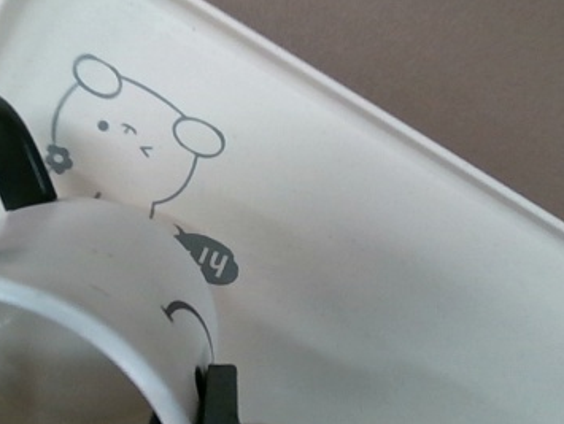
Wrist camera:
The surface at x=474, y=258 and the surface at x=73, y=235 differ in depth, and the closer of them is the surface at x=73, y=235.
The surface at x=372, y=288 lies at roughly 23.1 cm from the camera.
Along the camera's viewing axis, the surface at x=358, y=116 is 21.6 cm out.
